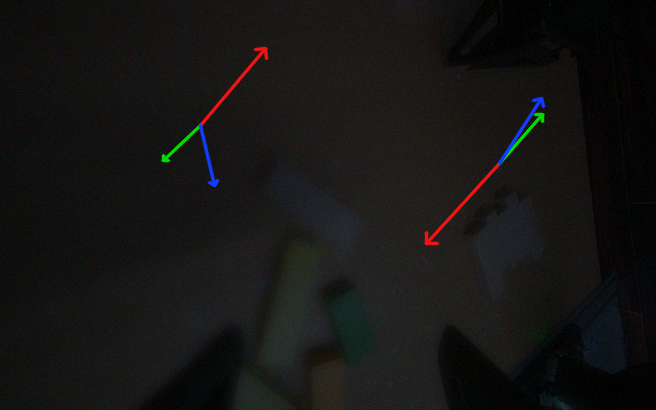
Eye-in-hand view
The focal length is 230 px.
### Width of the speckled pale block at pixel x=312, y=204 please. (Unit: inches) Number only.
1.2

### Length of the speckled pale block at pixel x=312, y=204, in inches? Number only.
3.5

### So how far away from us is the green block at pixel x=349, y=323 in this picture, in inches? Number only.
7.9

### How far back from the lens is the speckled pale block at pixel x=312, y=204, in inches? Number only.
7.4

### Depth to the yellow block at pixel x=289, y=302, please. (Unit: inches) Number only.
7.1

